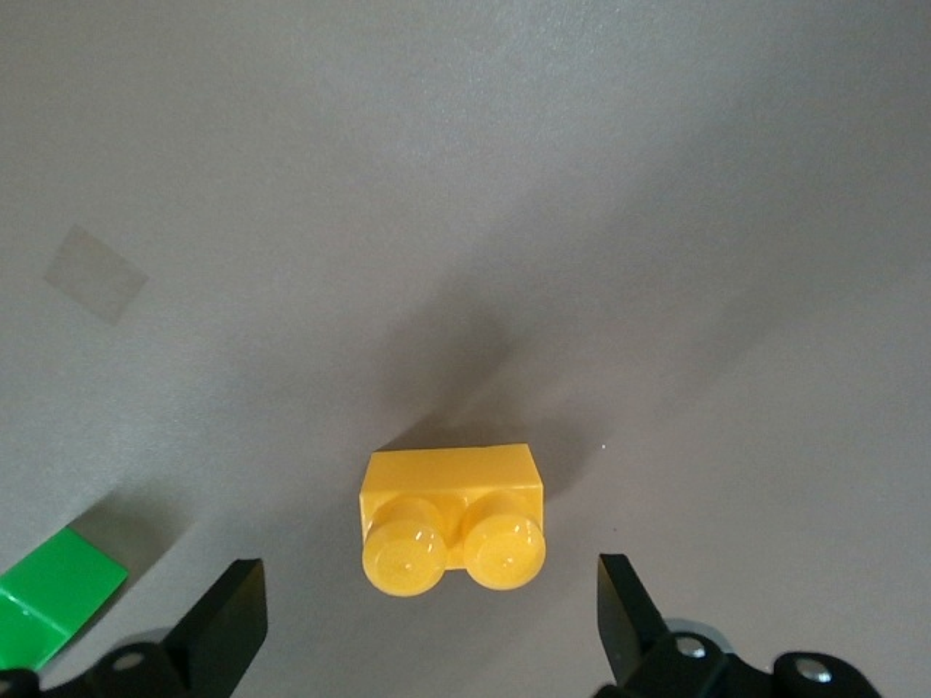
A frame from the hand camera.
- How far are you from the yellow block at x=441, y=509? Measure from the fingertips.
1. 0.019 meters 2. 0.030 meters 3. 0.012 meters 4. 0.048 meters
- 2. 0.030 meters
